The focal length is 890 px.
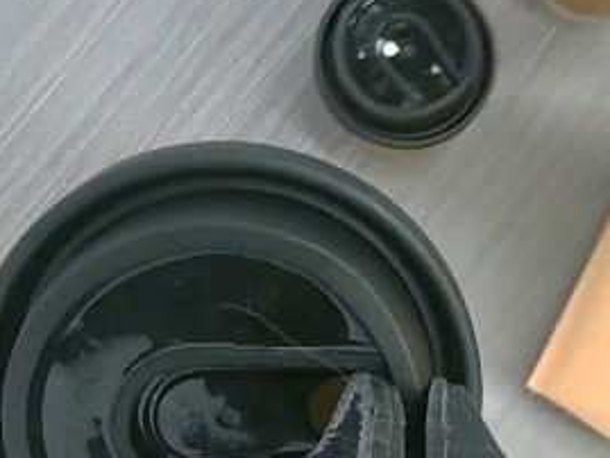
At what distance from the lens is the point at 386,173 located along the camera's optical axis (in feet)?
1.72

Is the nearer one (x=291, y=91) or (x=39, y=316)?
(x=39, y=316)

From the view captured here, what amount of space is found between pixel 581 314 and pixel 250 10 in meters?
0.26

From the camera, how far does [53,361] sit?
0.15 m

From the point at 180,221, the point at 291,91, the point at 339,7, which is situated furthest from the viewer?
the point at 291,91

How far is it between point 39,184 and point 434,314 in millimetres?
427

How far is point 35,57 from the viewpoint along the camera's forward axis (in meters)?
0.55

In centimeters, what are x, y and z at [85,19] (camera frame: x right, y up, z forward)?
(-12.6, 12.2, 54.9)

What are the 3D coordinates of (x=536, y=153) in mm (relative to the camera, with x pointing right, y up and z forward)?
(137, 45, 519)

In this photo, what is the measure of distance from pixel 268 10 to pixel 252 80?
0.04 m

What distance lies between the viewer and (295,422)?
150 millimetres

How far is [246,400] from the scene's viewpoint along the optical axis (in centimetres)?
14.9

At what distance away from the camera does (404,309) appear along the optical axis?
145 millimetres

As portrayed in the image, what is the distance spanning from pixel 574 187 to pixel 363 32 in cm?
17.1

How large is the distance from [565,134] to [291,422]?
0.41 meters

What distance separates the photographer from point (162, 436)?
150 millimetres

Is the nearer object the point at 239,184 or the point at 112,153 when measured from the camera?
the point at 239,184

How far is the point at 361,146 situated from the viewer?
0.53 meters

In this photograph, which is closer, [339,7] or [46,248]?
[46,248]

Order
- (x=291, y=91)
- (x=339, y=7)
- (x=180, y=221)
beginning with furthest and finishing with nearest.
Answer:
1. (x=291, y=91)
2. (x=339, y=7)
3. (x=180, y=221)

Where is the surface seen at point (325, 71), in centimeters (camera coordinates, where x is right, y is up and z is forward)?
(1.1, 7.5, 43.3)

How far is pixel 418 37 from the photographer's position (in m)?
0.43

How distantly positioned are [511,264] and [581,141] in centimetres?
8.5
